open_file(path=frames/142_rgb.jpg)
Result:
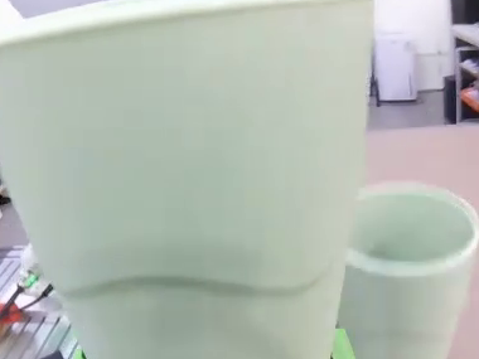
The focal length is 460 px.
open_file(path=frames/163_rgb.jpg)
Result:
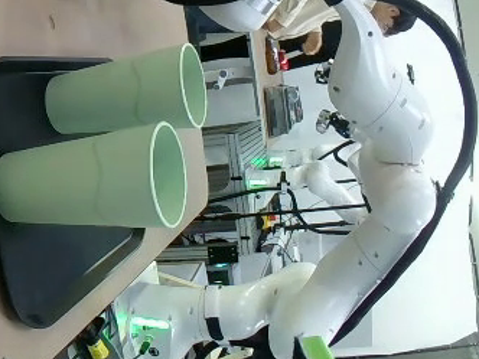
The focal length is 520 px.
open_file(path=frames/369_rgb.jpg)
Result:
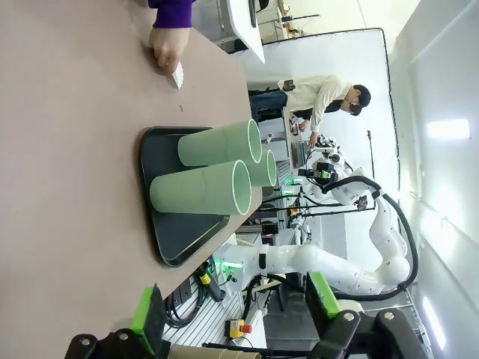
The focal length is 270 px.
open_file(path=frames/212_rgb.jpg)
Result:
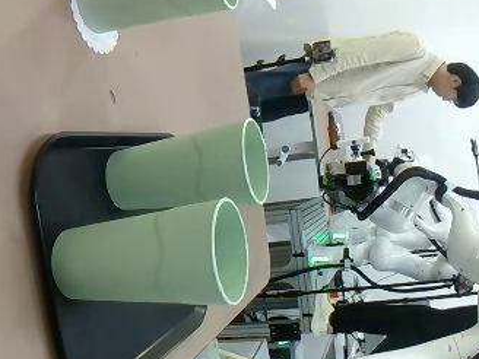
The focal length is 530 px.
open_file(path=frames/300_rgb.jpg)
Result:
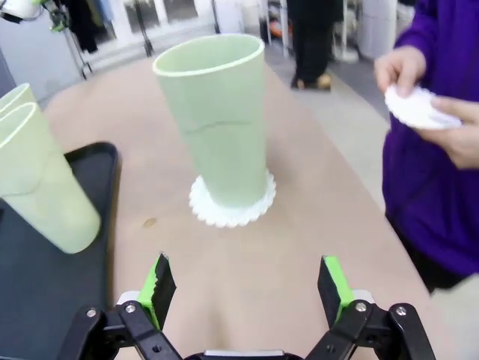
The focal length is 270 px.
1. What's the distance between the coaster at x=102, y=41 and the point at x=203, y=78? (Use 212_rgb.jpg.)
approx. 355 mm
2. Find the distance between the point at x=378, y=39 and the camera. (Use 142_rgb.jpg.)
approx. 3475 mm
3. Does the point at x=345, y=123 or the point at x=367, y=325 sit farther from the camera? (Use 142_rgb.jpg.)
the point at x=367, y=325
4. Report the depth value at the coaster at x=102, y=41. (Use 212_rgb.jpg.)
approx. 597 mm
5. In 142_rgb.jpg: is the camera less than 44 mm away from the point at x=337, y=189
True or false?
false
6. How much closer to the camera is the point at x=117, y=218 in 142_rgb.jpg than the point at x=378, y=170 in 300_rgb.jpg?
1307 mm
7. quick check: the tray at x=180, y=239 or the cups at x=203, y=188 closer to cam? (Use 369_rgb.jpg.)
the cups
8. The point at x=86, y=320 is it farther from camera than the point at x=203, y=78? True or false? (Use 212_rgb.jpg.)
false
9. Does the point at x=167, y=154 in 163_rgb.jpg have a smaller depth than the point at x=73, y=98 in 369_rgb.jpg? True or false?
false
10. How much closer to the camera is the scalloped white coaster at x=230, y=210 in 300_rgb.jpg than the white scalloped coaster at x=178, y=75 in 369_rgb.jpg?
272 mm
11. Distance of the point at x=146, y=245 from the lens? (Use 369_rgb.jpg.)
approx. 435 mm
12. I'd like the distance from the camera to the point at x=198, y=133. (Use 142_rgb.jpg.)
approx. 59 mm
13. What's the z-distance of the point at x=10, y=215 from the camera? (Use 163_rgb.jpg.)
approx. 415 mm
